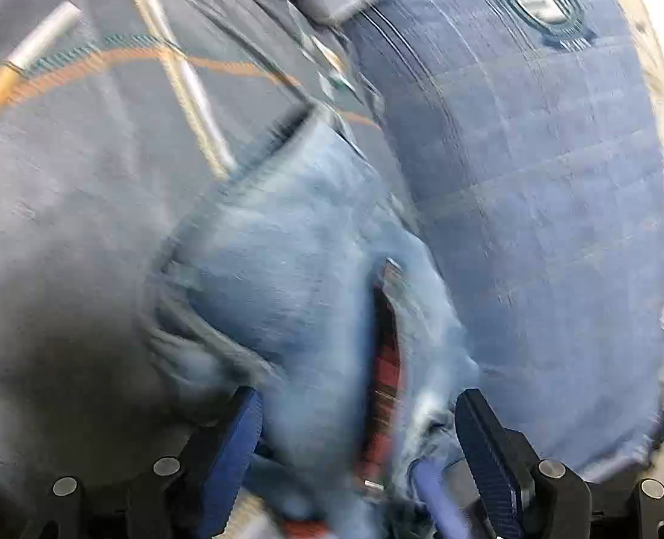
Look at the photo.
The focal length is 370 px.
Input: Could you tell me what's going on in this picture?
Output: Two black gripper fingers with blue pads are held over a crumpled piece of light blue denim, with grey fabric on the left and more blue fabric on the right.
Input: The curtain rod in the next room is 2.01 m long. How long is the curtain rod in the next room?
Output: The curtain rod in the next room is 2.01 m long.
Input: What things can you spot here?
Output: Crumpled denim, grey fabric, blue fabric, gripper fingers
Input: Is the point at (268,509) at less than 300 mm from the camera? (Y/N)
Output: Y.
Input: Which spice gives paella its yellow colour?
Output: Saffron
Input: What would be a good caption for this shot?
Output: A gripper reaches toward a crumpled piece of faded denim.
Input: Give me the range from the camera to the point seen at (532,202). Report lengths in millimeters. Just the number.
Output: 462
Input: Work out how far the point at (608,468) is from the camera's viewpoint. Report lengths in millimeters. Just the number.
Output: 607
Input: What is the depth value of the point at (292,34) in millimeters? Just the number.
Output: 301
